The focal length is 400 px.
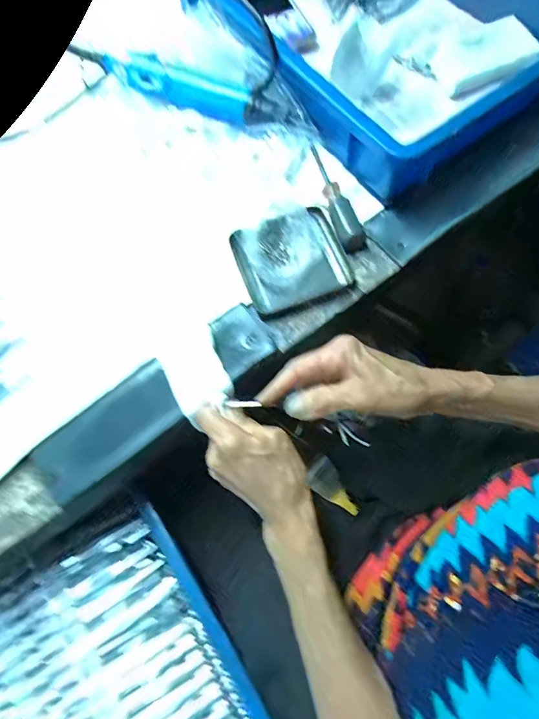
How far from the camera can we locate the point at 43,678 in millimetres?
364

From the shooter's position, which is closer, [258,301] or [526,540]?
[526,540]

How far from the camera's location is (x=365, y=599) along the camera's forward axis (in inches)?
13.69

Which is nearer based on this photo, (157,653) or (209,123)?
(157,653)

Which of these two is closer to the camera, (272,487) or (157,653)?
(272,487)

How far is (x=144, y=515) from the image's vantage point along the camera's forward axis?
416 millimetres

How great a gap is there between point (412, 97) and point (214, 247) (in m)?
0.28

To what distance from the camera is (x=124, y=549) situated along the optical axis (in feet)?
1.39

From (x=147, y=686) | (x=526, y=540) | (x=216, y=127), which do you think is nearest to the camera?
(x=526, y=540)

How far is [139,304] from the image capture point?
0.43 m

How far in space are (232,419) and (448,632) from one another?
199mm

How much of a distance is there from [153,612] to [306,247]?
38.8 centimetres

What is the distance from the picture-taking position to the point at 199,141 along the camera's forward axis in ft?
1.44

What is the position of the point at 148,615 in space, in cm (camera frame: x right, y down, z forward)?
(-12.0, 25.3, 40.1)

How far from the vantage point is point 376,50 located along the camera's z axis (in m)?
0.43

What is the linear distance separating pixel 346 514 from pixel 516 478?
20.3 cm

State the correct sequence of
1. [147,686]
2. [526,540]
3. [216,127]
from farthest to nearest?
[216,127] → [147,686] → [526,540]

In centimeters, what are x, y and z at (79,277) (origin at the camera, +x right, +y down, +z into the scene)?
(-19.4, -8.4, 41.4)

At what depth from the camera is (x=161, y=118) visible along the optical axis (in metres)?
0.45

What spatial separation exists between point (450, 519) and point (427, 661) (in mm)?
113

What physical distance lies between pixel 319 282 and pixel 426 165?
0.14 m

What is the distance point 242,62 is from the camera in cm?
43.8

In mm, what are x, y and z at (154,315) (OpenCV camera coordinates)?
(-123, -46, 431)
